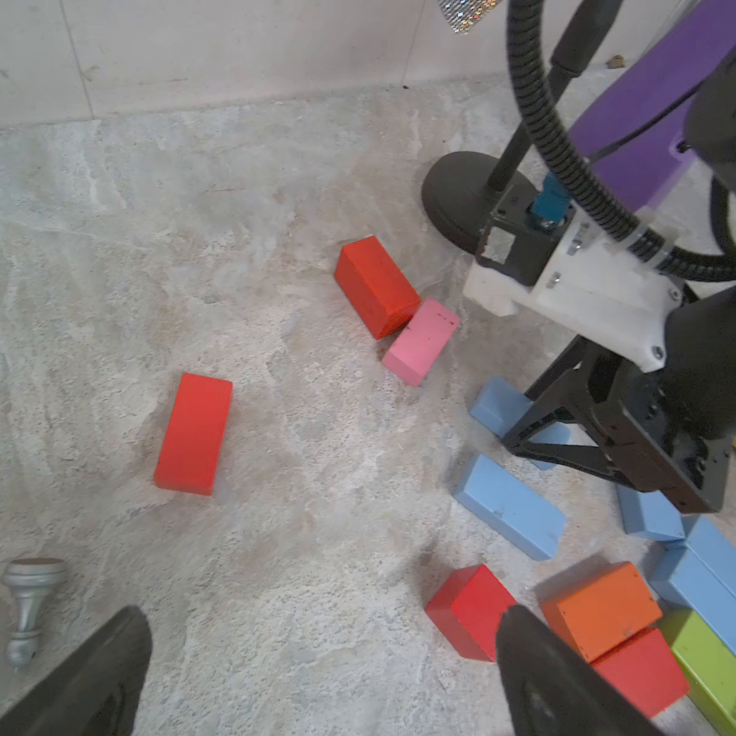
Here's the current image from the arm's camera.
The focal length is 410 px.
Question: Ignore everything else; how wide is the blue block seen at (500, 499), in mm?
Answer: around 31 millimeters

